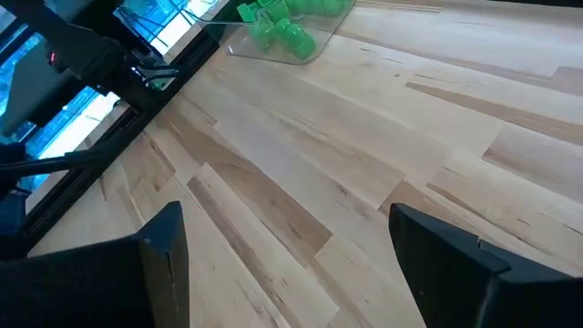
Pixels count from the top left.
what is distance of point (349, 110) to the camera
Write numbers in words.
Answer:
Thirty-six centimetres
Which of point (501, 54) and point (218, 164) is at the front, depth-wise?
Answer:
Point (501, 54)
What depth does the camera see point (256, 169) at? Write numbers in words.
Answer:
Thirty-eight centimetres
What's farther from the viewpoint: point (107, 238) or point (393, 63)?
Answer:
Point (107, 238)
Let me know the depth of point (291, 59). Write numbers in words.
Answer:
Forty-six centimetres
